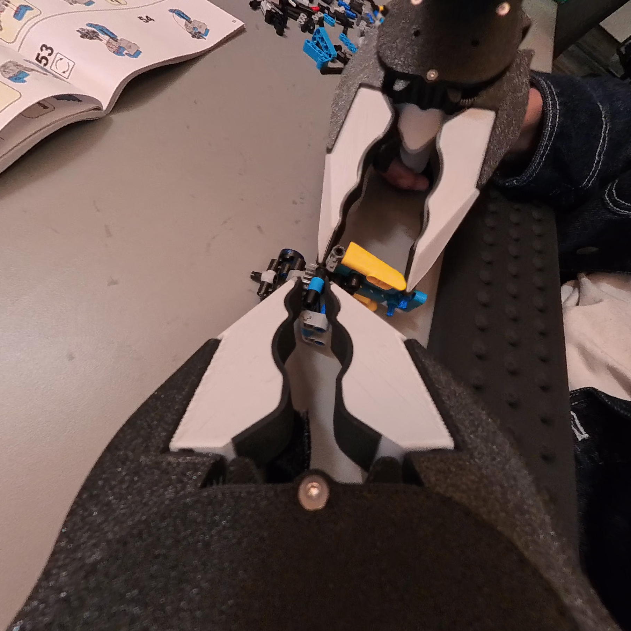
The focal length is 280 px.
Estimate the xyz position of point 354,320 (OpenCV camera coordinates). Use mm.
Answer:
(15, 2, 104)

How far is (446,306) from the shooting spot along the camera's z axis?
20.4 centimetres

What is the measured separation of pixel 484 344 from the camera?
186 millimetres

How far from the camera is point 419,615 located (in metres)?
0.039

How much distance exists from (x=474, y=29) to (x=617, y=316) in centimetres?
27.0

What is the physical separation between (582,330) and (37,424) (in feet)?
1.256

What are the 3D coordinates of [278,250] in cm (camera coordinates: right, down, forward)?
(-2.5, -4.4, 18.8)

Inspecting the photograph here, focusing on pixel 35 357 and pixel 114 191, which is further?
pixel 114 191

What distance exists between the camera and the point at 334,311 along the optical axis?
0.118m

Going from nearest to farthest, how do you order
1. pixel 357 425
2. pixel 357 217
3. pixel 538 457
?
pixel 357 425
pixel 538 457
pixel 357 217

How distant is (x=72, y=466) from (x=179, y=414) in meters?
0.088

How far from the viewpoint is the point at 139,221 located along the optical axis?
16.3 cm

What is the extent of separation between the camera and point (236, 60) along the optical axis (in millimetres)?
245

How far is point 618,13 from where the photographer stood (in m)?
3.559

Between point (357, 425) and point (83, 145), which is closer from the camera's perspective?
point (357, 425)

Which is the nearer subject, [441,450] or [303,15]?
[441,450]

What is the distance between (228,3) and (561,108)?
0.321 m

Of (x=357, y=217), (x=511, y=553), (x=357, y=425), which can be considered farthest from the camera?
(x=357, y=217)

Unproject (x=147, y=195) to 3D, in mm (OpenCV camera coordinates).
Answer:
(-102, -74, 171)

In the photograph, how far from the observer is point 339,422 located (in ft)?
0.250

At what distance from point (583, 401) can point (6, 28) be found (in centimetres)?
47.8

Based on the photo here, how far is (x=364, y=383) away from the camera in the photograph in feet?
0.258

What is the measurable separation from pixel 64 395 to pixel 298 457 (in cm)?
11.0
